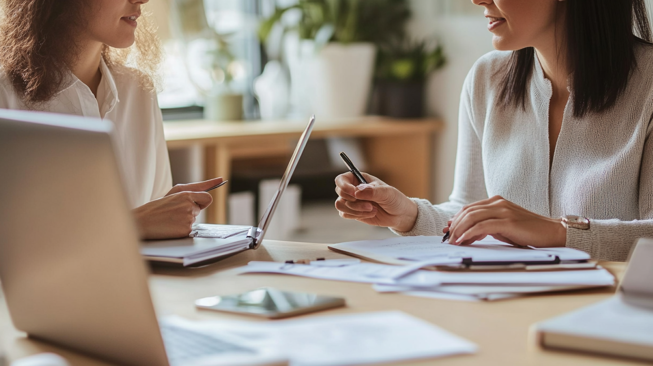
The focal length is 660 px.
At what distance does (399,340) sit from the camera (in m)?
0.69

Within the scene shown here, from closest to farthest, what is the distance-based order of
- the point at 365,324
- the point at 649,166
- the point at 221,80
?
the point at 365,324
the point at 649,166
the point at 221,80

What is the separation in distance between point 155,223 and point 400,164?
8.76ft

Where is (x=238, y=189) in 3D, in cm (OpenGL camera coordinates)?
(-44, -3, -331)

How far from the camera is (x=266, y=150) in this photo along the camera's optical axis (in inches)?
122

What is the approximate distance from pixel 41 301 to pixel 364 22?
3.13 m

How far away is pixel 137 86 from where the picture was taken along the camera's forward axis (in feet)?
5.16

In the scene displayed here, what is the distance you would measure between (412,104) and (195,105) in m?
1.17

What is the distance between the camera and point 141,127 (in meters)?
1.57

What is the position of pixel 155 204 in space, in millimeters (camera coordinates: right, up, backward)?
(-293, -37, -1130)

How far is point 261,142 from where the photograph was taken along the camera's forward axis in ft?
10.1

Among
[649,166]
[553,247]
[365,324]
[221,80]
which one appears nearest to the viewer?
[365,324]

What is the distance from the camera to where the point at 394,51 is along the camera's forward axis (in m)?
3.68

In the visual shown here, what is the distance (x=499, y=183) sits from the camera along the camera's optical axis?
1.49 m

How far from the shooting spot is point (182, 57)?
10.6 ft

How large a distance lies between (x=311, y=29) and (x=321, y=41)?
0.12 meters

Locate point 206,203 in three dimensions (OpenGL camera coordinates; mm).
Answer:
(-211, -37, -1165)

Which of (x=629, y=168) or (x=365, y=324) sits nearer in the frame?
(x=365, y=324)

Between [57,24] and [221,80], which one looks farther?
[221,80]

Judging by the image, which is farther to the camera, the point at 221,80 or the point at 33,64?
the point at 221,80

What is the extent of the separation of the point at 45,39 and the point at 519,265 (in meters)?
1.03

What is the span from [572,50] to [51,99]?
1.09 meters

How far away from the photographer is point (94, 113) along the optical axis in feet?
4.62
